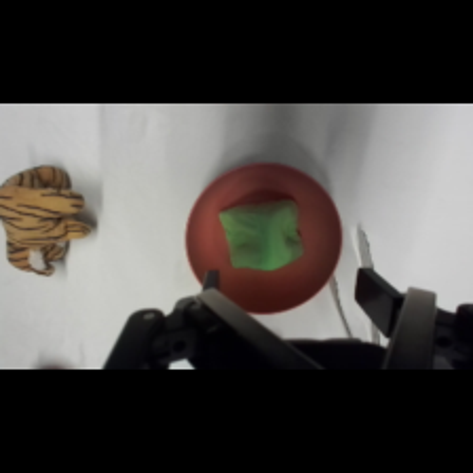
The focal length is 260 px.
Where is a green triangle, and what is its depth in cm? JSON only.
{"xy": [260, 237], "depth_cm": 30.6}
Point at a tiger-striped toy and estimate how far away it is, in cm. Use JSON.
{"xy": [43, 218], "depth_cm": 28.2}
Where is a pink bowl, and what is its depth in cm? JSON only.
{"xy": [216, 205], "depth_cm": 32.2}
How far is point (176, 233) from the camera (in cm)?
34.7
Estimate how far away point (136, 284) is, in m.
0.366
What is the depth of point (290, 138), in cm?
31.6
